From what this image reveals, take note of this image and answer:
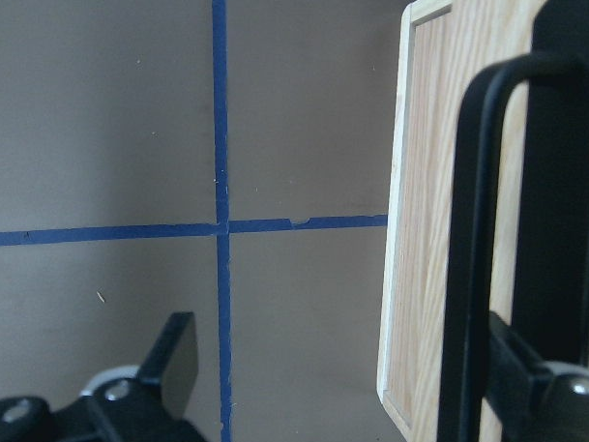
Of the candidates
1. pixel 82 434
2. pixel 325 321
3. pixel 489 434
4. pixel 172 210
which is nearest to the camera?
pixel 82 434

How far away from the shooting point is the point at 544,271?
0.463ft

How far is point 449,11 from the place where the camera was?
292mm

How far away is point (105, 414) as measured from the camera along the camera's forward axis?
93 mm

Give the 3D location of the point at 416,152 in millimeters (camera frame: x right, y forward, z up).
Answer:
(90, 334, 51)

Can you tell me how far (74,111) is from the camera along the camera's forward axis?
0.311 metres

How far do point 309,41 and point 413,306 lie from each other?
213 mm

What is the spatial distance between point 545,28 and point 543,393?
109 millimetres

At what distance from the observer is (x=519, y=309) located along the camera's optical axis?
150 mm

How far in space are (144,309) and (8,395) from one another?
0.119 meters

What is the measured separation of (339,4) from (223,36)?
90 mm

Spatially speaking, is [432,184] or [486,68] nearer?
[486,68]

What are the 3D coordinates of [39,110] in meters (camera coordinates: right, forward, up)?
(-0.173, 0.306, 0.075)

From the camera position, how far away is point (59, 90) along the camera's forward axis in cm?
30.6

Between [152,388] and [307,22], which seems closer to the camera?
[152,388]

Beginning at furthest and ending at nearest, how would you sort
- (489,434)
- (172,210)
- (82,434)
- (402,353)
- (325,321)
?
(325,321), (402,353), (172,210), (489,434), (82,434)

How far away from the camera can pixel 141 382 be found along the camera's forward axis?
10.8 cm

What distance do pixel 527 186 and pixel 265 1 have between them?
0.248m

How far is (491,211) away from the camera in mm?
125

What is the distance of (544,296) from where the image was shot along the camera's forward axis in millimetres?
142

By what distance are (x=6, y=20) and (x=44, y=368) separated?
248 millimetres

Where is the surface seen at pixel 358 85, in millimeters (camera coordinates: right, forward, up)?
(49, 348, 105)
